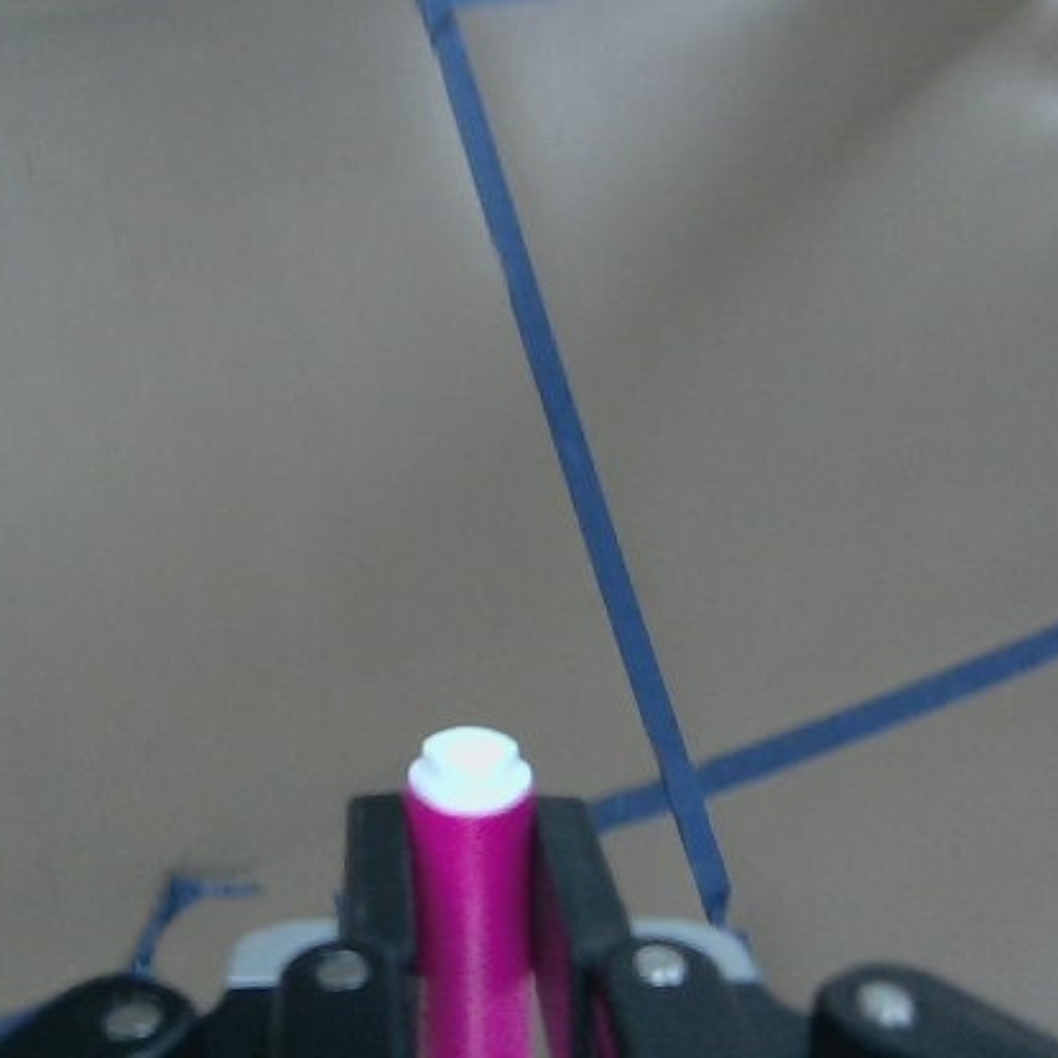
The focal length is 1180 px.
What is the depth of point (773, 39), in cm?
38.1
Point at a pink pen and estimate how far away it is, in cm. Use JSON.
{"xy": [467, 796], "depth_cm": 13.6}
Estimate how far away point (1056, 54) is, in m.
0.405
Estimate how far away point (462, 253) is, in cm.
34.5
